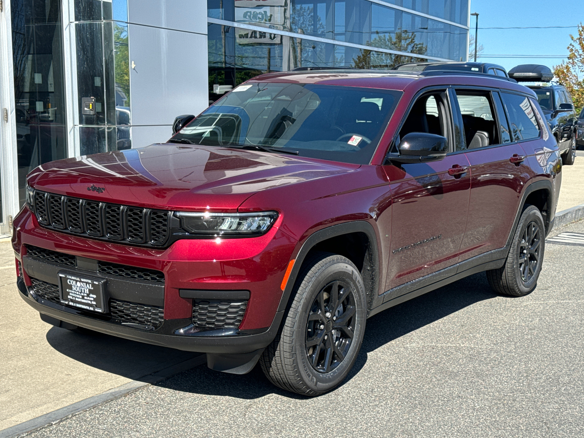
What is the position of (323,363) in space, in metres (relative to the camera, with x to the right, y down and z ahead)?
(0.18, 0.84, 4.11)

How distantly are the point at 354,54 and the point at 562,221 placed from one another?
9.48m

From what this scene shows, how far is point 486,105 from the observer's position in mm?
5896

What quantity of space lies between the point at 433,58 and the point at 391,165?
65.0 ft

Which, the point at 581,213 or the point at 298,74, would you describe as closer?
the point at 298,74

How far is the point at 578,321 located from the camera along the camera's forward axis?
18.7ft

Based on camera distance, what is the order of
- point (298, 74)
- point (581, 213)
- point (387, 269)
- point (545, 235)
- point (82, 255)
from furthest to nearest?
point (581, 213) → point (545, 235) → point (298, 74) → point (387, 269) → point (82, 255)

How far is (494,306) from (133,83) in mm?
5577

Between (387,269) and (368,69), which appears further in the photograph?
(368,69)

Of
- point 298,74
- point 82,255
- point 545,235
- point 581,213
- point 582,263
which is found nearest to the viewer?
point 82,255

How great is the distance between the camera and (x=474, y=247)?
5.47 meters

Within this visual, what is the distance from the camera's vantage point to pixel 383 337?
5195mm

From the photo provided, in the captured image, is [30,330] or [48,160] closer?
[30,330]

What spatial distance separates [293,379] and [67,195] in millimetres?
1606

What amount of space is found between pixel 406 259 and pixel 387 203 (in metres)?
0.50

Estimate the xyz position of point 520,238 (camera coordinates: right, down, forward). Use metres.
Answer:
(2.00, 0.17, 6.16)

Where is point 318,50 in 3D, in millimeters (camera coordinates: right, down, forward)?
(617, -3969, 16615)

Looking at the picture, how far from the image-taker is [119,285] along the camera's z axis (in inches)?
143

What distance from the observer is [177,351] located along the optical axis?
15.5 ft

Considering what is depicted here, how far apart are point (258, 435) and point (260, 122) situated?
2.30 metres

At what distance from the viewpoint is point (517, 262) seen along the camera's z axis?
20.3 feet

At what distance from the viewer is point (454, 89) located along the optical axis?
538cm

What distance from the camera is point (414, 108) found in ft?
16.3
